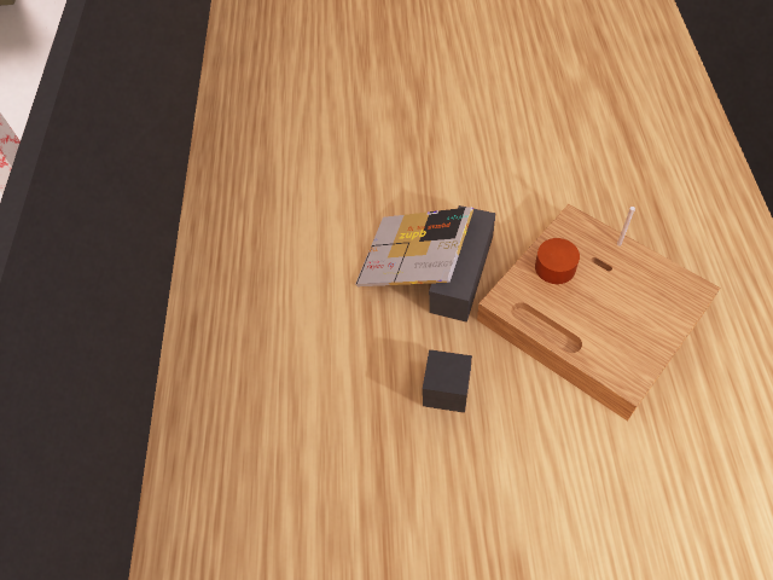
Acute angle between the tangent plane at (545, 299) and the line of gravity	90 degrees
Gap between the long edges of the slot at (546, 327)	2 cm
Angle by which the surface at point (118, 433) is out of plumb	0 degrees
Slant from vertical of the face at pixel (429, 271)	63 degrees
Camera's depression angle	57 degrees
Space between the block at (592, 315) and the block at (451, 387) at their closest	6 cm
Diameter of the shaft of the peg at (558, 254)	5 cm
